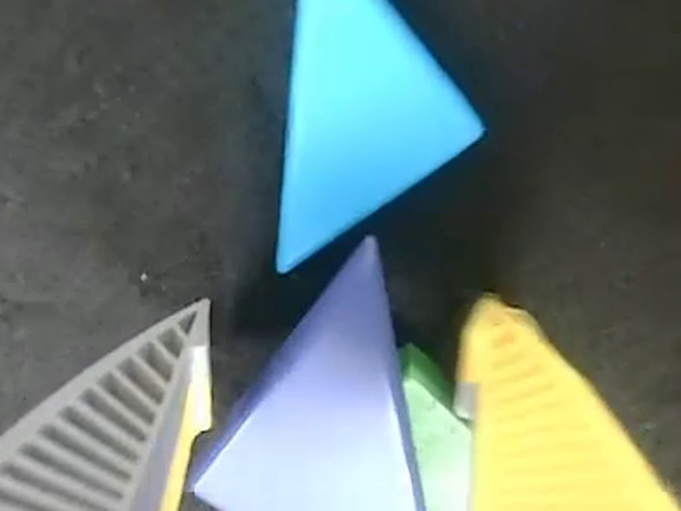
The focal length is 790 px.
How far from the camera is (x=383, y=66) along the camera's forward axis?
0.298ft

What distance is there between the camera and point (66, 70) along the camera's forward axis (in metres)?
0.098

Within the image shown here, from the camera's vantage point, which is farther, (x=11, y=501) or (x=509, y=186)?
(x=509, y=186)

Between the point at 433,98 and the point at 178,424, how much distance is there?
5.3cm

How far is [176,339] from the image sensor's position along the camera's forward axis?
11.1 centimetres

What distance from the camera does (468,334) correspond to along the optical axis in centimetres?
11.4

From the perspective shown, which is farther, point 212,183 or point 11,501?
point 212,183

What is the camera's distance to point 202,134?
0.102m

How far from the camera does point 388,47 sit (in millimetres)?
90

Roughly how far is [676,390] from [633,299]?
0.016 meters

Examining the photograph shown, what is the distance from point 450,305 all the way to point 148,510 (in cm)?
4.8

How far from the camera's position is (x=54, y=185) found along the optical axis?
105 mm

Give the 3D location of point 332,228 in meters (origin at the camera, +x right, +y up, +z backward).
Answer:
(-0.001, 0.003, -0.101)

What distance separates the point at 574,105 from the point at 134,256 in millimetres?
61

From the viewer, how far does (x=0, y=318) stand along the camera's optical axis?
116 mm

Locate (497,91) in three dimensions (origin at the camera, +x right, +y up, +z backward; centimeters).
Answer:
(1.9, 2.0, -9.8)

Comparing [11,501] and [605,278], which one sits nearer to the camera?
[11,501]
